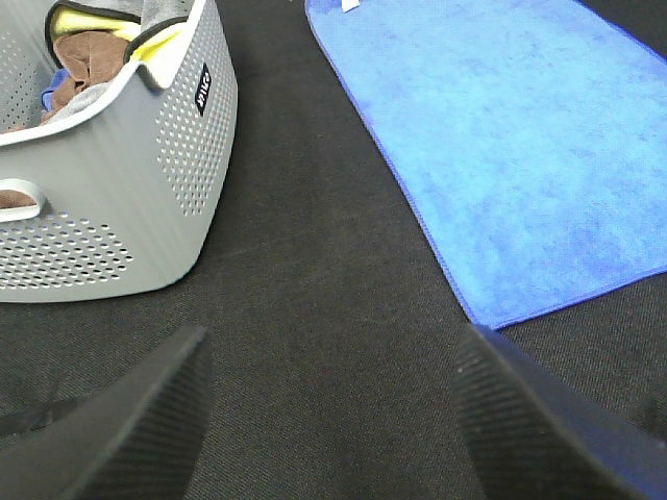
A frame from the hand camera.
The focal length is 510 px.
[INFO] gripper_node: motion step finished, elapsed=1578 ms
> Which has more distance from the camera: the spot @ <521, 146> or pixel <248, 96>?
pixel <248, 96>
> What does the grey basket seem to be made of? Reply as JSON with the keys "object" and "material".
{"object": "grey basket", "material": "plastic"}
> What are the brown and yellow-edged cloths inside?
The grey basket
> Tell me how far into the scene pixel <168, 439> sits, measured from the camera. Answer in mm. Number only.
93
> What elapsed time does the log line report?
1578 ms
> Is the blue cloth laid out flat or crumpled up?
The blue cloth is laid out flat.
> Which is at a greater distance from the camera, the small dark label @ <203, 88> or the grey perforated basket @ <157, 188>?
small dark label
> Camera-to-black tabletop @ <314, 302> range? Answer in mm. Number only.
424
